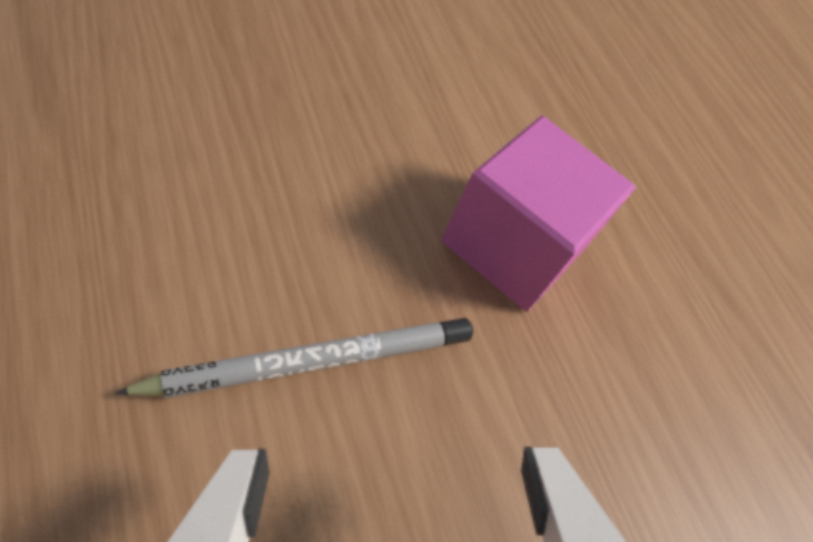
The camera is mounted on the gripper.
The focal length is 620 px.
Input: Teleop check: in the wrist view, should I jog up or down to line up with the cube at pixel <534, 210>, and how far? Report lengths in inches. Just the number. Use signs: + is up.
Output: +1.2
Input: What is the separation between the fingertips and the pen at pixel <301, 359>? Report lengths in inches. Just the number.
Output: 2.0
Input: What side-to-side motion aligns the claw with the cube at pixel <534, 210>? Report lengths in inches. Just the number. Count right as positive.
Output: +1.6
Input: How far away from the fingertips is the surface at <801, 309>? Report lengths in inches. Just the number.
Output: 7.2
Input: Compute the x-y correction (end-effector frame, no approach) needed to point the gripper at the surface at <715, 505>. Report lengths in inches. Just the number. Use signs: + is right and up.
Output: +3.8, -1.9
